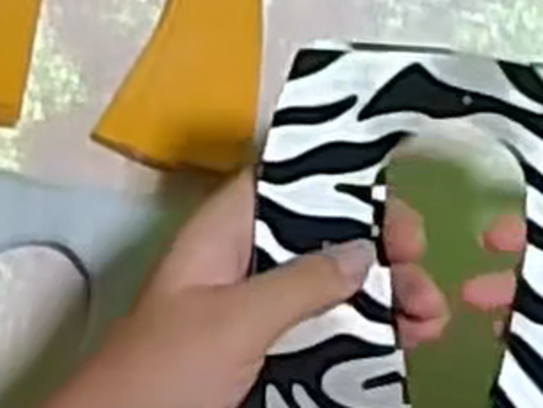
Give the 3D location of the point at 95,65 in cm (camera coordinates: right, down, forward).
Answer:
(-8.2, -6.5, 63.8)

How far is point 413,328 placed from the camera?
0.44 m

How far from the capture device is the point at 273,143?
0.42 meters

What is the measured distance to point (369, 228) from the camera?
0.44 metres

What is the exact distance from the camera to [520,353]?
0.44 metres

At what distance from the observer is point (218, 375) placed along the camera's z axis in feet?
1.33

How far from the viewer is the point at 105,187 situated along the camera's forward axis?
2.033 feet

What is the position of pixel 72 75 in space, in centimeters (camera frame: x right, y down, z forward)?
(-9.2, -5.9, 63.6)

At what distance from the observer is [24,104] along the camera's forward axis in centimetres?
62.7

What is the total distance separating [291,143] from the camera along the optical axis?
426mm

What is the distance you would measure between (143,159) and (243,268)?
19.8cm

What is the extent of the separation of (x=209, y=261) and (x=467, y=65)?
0.11 meters

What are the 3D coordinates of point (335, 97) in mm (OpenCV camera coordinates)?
(20, -34, 429)

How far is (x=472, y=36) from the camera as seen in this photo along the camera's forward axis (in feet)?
2.08
